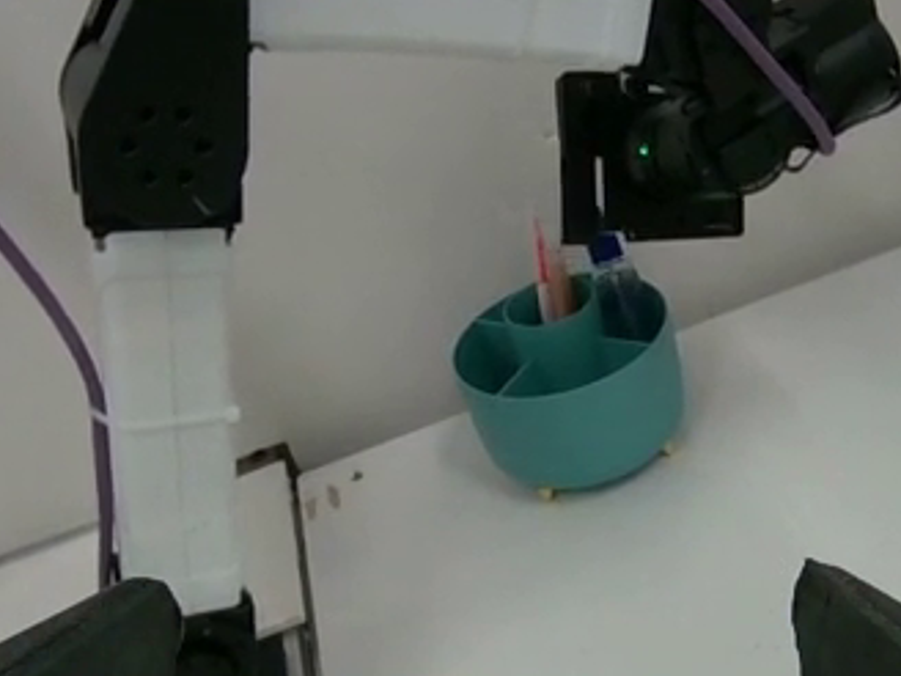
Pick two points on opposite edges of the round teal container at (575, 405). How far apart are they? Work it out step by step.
Physical size ≈ 13.7 cm
Edges: (470, 409), (678, 357)
Size in pixels = √((678 − 470)² + (409 − 357)²) = 214 px
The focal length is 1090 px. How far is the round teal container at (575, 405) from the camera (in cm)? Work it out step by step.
Depth = focal length × physical size / size in pixels = 1090 × 13.7 / 214 = 69.8 cm
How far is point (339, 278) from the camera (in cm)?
81.1
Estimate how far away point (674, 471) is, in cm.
72.8
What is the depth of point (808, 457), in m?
0.702
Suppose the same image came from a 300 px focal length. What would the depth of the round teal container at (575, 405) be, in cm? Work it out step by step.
Depth = focal length × physical size / size in pixels = 300 × 13.7 / 214 = 19.2 cm
